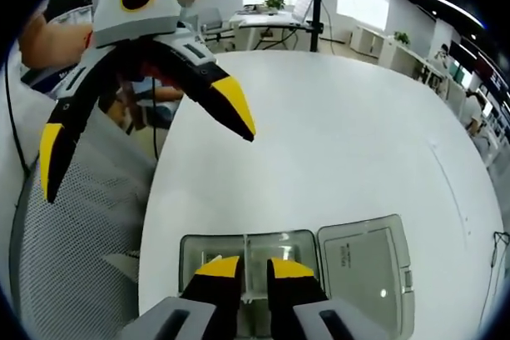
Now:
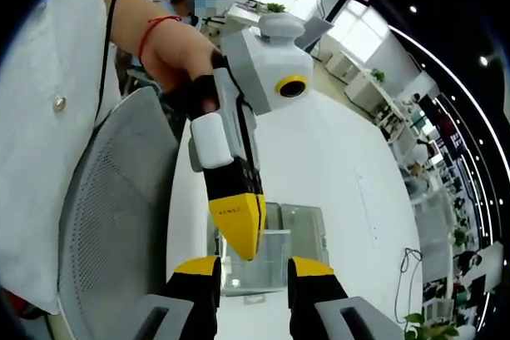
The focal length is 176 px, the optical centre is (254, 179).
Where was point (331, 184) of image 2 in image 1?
[403, 166]
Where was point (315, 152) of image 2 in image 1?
[368, 124]
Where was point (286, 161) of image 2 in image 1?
[325, 144]
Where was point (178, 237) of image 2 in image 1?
[150, 291]
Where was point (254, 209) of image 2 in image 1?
moved
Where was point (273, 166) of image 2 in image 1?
[303, 157]
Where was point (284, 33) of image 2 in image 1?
moved
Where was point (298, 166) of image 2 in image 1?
[346, 148]
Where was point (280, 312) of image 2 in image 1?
out of view
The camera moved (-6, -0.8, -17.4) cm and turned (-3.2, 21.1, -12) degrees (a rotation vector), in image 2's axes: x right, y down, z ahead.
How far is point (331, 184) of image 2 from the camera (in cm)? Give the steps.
Match in image 1: (403, 166)
Lens distortion: too large to triangulate
Depth by eye ≈ 48.1 cm
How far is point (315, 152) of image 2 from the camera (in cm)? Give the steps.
Match in image 1: (368, 124)
Lens distortion: too large to triangulate
Depth by eye ≈ 51.9 cm
